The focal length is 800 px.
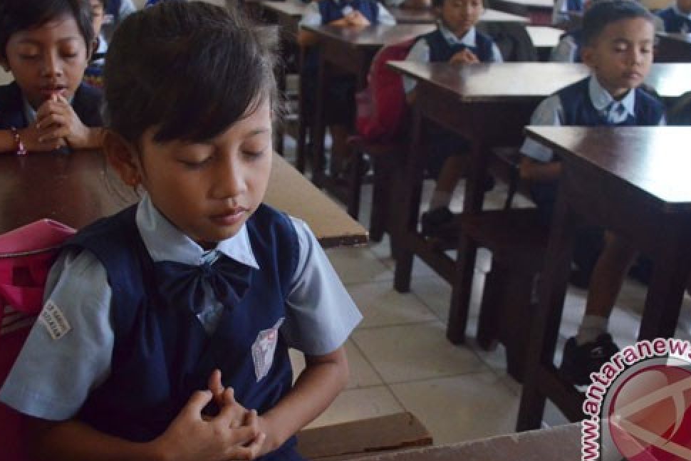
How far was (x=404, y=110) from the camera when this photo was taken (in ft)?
9.71

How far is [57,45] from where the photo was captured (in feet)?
4.95

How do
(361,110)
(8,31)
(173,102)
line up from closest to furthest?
(173,102)
(8,31)
(361,110)

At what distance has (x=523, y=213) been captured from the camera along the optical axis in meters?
2.42

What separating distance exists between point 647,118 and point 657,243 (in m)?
0.85

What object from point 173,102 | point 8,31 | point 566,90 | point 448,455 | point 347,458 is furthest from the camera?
point 566,90

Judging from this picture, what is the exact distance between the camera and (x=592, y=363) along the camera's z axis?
2029 millimetres

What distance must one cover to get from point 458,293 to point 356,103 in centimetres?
117

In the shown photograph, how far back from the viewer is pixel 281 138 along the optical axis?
4.56 metres

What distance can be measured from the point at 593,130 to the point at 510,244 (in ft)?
1.51

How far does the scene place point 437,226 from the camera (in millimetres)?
2874

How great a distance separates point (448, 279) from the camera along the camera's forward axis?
103 inches

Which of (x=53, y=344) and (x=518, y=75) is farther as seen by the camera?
(x=518, y=75)

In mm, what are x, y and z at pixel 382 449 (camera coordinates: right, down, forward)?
(53, 315, 1163)

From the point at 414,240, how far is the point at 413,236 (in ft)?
0.08

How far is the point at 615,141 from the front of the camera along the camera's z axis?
177 centimetres

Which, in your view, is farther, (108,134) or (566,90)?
(566,90)

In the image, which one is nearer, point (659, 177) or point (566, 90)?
point (659, 177)

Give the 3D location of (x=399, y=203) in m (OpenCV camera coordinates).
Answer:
(0.20, -0.10, 2.95)

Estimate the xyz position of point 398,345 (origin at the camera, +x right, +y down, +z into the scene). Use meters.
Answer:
(0.16, 0.35, 2.44)

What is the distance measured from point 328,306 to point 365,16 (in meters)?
3.53

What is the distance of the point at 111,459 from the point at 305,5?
14.1ft

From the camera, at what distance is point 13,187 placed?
50.9 inches
